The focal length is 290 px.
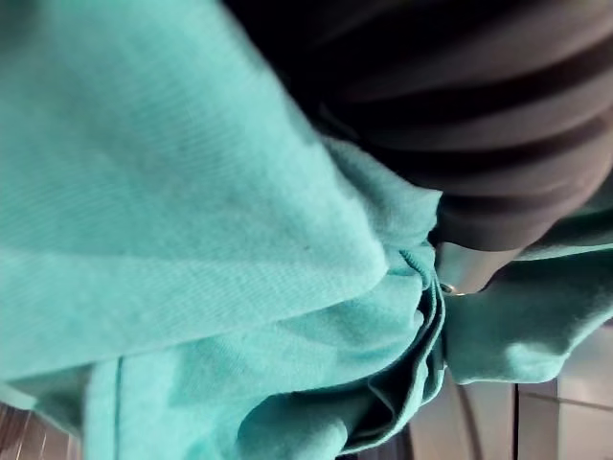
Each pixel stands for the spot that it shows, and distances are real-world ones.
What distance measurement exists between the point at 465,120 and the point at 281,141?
0.139 feet

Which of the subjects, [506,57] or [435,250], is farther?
[435,250]

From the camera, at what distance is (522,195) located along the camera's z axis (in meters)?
0.081

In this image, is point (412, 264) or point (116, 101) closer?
point (116, 101)

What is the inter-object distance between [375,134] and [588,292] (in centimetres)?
8.8

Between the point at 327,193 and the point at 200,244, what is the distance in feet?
0.107

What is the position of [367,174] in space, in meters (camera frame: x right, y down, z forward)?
(0.014, -0.016, 0.074)

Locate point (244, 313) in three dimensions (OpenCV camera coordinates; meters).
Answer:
(-0.016, 0.017, 0.068)

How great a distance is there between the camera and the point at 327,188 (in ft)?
0.221

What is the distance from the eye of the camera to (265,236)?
7.1 cm

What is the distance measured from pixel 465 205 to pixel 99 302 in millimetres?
95

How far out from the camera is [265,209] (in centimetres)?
6.8

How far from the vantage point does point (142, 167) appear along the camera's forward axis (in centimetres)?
6.9

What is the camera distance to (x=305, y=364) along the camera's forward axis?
0.078 m

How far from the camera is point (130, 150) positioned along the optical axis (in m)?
0.069

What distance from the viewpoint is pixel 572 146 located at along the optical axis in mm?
71

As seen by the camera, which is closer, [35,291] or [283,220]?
[35,291]

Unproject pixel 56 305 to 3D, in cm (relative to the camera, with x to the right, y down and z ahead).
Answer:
(-4.7, 1.2, 5.2)

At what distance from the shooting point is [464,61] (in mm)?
57

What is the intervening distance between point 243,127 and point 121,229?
0.035 m

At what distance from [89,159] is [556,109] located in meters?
0.101
